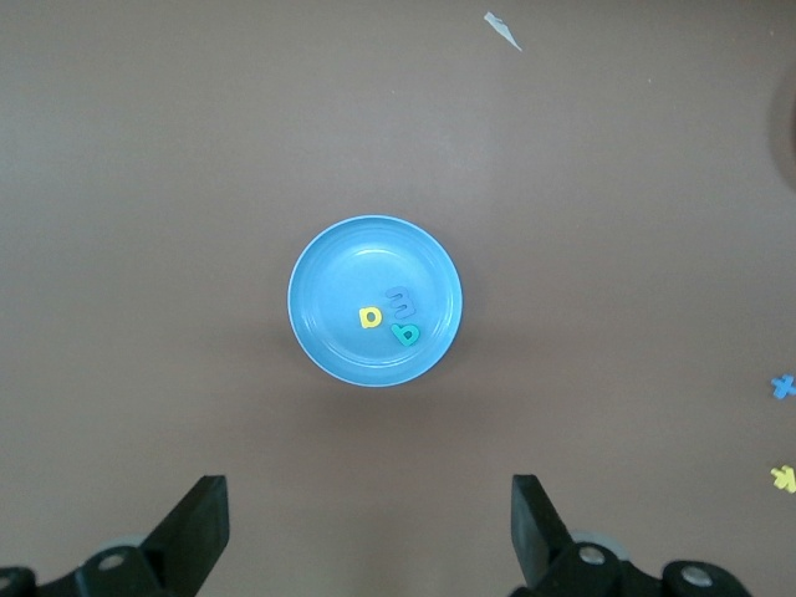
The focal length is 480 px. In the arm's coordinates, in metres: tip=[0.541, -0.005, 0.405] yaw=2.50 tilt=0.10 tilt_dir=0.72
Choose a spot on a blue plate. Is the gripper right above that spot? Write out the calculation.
Blue plate: pixel (374, 291)
Going straight down, the gripper lands at: (399, 294)
Error right in the image ~ -0.029 m
Error up in the image ~ 0.003 m
Image right, in the arm's axes = (cos(yaw), sin(yaw)) = (cos(2.50), sin(2.50)) = (-0.801, 0.598)
Image up, in the arm's axes = (-sin(yaw), cos(yaw)) = (-0.598, -0.801)
Move = error right * image right + error up * image up = -0.029 * (-0.801, 0.598) + 0.003 * (-0.598, -0.801) = (0.021, -0.020) m
Target = tip + move = (0.541, -0.005) + (0.021, -0.020) = (0.562, -0.025) m
Distance to move = sqrt(0.021**2 + (-0.020)**2) = 0.029 m
Lined up (within 0.02 m)? 0.029 >= 0.02, so no
